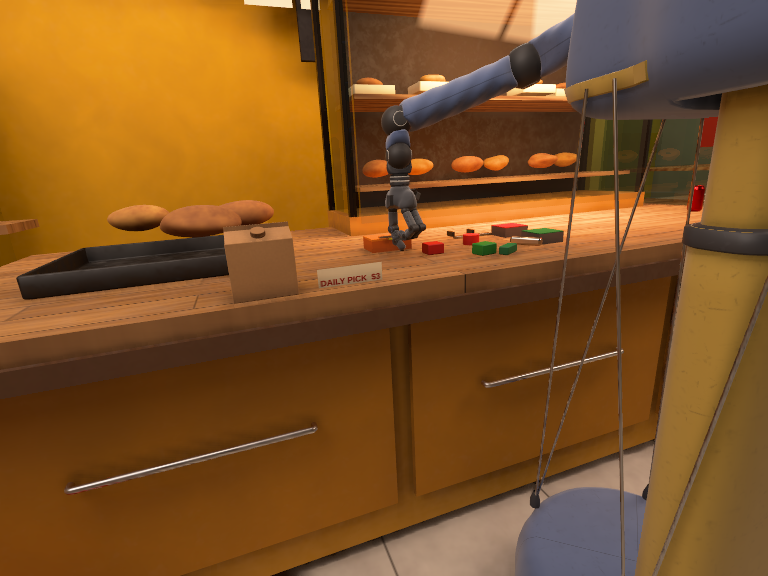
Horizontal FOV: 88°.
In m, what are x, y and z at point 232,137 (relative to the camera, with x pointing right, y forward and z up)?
(-1.182, 3.088, 1.174)

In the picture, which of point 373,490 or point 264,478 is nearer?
point 264,478

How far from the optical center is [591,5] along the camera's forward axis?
641 millimetres

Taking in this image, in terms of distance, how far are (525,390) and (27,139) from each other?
3.458 metres

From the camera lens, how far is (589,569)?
93.7 centimetres

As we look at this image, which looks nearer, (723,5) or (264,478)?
(723,5)

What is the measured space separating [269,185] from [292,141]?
40.5cm

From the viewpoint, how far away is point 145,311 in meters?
0.834

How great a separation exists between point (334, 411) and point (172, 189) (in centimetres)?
272.5

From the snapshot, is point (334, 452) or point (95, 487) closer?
point (95, 487)

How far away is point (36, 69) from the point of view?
2605mm

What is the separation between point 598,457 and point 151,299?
1586 millimetres

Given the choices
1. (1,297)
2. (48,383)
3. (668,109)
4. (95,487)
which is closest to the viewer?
(668,109)

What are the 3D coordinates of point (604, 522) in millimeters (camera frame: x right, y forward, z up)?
(589, 1058, -627)

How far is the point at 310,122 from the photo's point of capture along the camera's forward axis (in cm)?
325.2

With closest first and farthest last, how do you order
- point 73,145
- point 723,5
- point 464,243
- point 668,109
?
point 723,5 → point 668,109 → point 464,243 → point 73,145

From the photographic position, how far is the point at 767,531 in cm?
67.6

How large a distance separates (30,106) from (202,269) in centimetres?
269.0

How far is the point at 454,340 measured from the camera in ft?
3.614

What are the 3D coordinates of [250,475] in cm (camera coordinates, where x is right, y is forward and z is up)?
(-33.5, 99.2, -47.0)

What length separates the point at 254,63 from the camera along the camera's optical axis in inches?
118.69

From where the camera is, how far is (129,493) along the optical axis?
900 mm

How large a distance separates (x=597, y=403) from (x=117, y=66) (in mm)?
3509
